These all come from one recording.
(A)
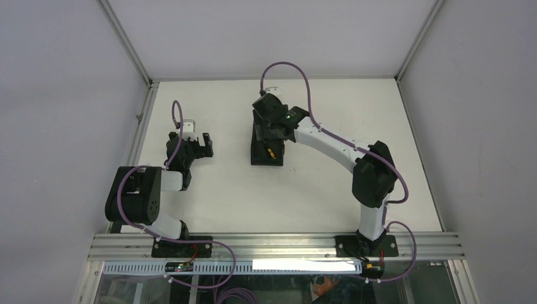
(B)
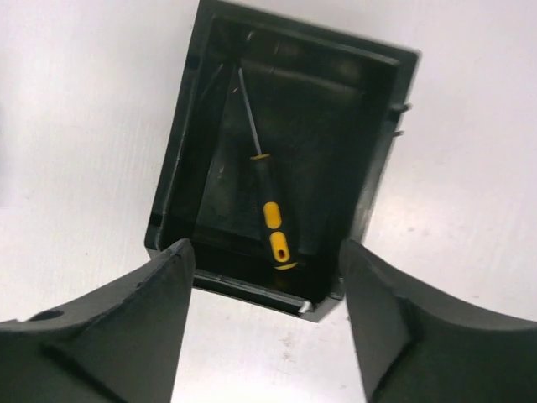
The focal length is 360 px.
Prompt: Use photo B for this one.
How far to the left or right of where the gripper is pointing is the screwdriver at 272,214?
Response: 0.2 centimeters right.

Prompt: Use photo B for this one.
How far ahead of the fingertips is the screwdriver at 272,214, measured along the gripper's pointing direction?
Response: 7.3 centimeters.

